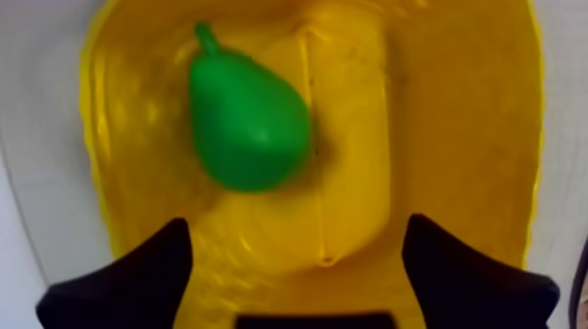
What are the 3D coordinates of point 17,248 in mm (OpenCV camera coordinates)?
(-308, 91, 274)

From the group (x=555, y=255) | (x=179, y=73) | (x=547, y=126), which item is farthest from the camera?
(x=555, y=255)

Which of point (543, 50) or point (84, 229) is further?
point (84, 229)

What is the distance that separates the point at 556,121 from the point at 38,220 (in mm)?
473

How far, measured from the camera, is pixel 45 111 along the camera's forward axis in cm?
23.1

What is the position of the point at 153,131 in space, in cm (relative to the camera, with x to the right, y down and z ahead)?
(-7.7, -1.9, 17.5)

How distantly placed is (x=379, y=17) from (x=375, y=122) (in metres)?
0.065

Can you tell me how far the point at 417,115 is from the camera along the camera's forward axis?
0.191m

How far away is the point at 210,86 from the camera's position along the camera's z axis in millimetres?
159

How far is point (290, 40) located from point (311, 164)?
0.257 feet

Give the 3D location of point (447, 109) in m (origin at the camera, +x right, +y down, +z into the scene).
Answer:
(0.085, -0.031, 0.171)

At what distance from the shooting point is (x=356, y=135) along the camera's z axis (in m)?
0.210

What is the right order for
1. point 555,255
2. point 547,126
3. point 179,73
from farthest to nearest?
point 555,255 → point 547,126 → point 179,73

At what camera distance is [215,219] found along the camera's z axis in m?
0.221

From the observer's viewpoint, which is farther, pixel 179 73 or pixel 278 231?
pixel 278 231

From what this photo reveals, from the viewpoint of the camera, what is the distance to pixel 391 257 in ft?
0.731

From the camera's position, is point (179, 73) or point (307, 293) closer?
point (179, 73)

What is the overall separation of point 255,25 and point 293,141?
75 mm

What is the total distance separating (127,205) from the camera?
6.26 inches

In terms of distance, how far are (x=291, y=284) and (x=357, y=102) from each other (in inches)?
5.19

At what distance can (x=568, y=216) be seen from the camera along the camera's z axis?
0.735 feet

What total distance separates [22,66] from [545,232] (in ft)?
1.592

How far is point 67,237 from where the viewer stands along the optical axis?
262 mm
